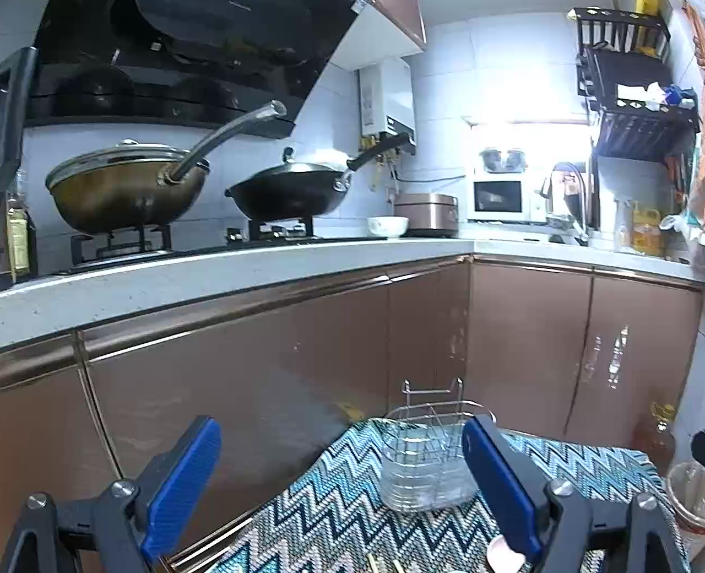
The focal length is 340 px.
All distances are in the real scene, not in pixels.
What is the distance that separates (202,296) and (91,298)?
127 millimetres

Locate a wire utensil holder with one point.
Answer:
[426, 459]

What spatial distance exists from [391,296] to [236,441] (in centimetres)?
42.3

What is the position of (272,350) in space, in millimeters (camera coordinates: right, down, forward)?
(-107, 84, 440)

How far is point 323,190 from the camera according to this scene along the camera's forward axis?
2.537ft

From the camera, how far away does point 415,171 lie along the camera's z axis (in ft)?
5.88

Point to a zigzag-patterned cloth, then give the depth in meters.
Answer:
(346, 509), 0.386 meters

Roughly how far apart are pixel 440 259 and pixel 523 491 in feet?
2.87

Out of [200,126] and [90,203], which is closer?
[90,203]

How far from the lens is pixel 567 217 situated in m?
1.32

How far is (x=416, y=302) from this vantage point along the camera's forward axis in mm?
799

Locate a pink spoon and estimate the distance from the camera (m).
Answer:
(504, 558), 0.262 m

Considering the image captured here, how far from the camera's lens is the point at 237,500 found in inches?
15.41

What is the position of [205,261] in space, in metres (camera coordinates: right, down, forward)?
(-0.159, -0.029, 0.344)

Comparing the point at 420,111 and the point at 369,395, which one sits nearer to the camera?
the point at 369,395

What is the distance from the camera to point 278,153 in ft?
3.75

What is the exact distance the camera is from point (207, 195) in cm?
93.2

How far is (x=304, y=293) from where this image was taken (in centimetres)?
48.3

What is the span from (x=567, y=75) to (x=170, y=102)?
5.792 feet

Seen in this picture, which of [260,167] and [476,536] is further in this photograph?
[260,167]
